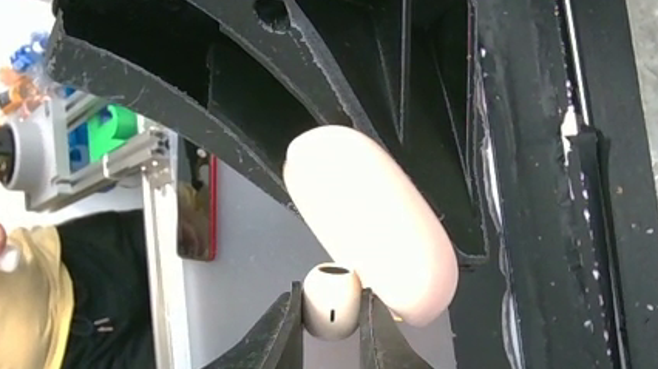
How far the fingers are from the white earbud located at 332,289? around 1 cm
